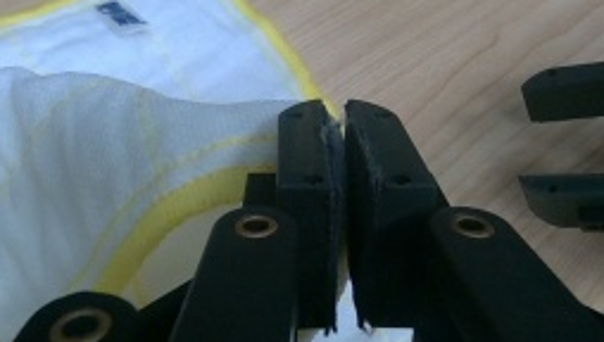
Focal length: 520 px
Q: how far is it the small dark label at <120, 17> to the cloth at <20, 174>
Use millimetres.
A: 78 millimetres.
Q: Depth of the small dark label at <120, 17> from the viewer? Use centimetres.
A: 20.4 centimetres.
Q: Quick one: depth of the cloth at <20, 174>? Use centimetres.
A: 16.1 centimetres.
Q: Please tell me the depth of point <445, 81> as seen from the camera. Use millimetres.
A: 232 millimetres.
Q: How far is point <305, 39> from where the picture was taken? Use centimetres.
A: 22.5 centimetres.
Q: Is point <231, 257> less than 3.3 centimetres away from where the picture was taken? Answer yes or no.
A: No.
